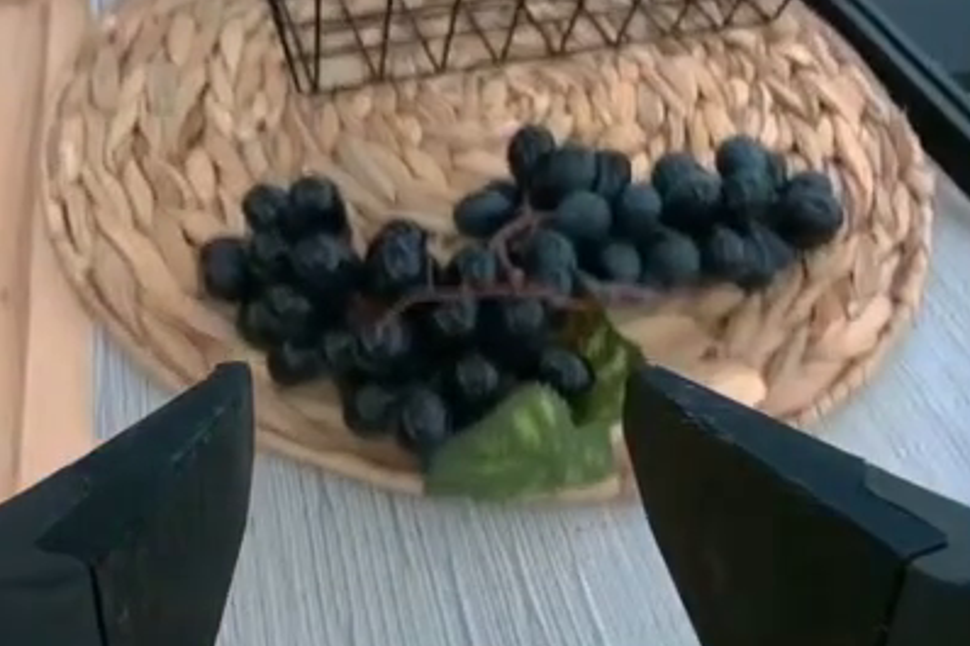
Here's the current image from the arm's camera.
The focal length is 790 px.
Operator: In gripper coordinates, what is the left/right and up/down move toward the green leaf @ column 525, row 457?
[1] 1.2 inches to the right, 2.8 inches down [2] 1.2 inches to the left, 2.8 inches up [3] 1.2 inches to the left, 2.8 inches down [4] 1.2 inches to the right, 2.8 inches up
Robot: 1
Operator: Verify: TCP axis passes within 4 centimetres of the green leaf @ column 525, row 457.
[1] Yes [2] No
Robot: 2
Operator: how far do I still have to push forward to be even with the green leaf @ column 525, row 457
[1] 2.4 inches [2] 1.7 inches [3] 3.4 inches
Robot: 3
